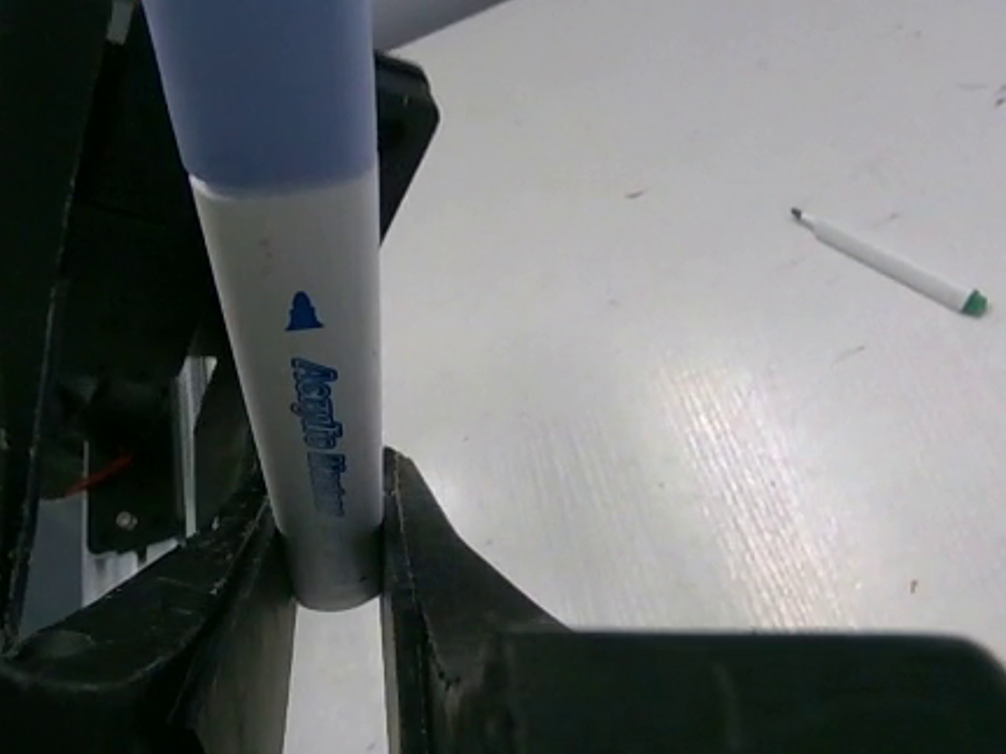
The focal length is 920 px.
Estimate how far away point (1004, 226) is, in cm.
48.8
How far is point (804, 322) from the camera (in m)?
0.51
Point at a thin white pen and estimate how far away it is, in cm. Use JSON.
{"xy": [883, 261], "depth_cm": 50.1}
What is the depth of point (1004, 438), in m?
0.44
